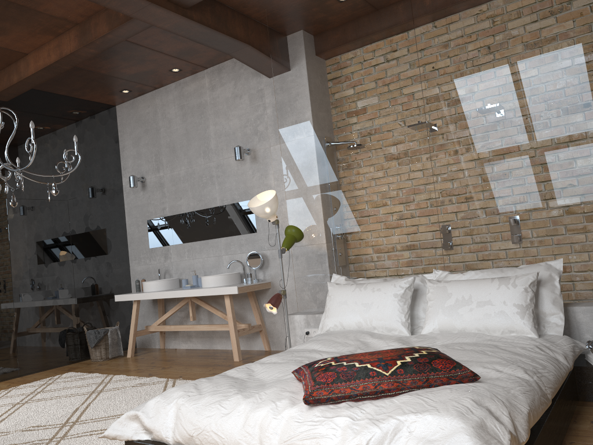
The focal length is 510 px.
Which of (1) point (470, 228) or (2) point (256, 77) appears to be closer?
(1) point (470, 228)

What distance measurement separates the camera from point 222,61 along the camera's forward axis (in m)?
6.01

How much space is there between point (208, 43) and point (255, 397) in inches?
141

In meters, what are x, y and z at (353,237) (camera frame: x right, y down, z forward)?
(0.49, 0.13, 4.37)

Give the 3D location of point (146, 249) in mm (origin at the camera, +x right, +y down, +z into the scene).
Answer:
(-2006, 359, 6855)

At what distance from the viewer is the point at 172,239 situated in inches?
258

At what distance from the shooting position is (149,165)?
22.3 ft

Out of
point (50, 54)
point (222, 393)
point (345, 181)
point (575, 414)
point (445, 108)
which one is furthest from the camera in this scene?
point (50, 54)

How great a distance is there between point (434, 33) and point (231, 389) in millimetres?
3041

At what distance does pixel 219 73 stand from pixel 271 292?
265cm

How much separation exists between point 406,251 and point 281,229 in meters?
1.82

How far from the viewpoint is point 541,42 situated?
3.53 metres

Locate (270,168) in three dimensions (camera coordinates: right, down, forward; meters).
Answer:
(-0.28, -0.60, 5.66)

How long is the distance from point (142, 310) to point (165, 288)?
3.35ft

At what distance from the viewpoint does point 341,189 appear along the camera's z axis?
175 inches

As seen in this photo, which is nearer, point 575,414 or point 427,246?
point 575,414

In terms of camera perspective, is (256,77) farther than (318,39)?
Yes

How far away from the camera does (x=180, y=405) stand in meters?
2.42

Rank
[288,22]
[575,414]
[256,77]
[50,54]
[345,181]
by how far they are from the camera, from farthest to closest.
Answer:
1. [256,77]
2. [50,54]
3. [288,22]
4. [345,181]
5. [575,414]

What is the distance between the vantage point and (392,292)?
3.58 meters

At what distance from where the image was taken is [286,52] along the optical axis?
15.6 feet

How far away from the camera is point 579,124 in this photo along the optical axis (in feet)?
11.2

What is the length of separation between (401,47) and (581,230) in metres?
1.94
